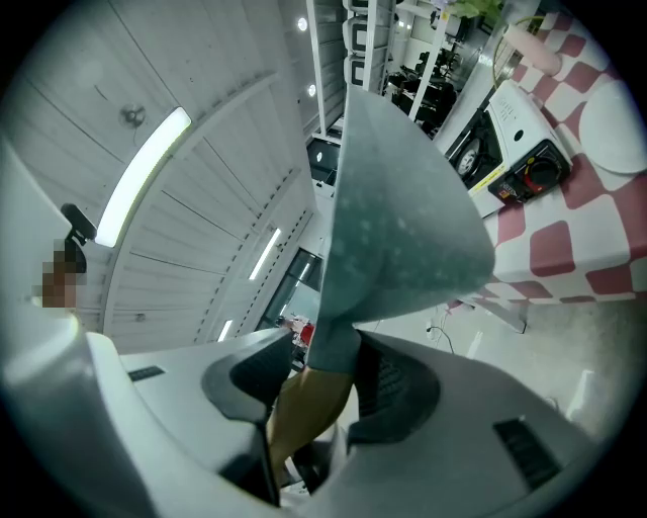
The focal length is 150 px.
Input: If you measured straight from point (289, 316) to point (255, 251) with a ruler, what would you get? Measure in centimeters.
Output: 270
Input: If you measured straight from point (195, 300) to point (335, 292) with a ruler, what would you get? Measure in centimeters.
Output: 306
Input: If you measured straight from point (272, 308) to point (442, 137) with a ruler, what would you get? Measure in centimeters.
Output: 564
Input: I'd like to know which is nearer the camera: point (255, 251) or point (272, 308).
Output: point (255, 251)
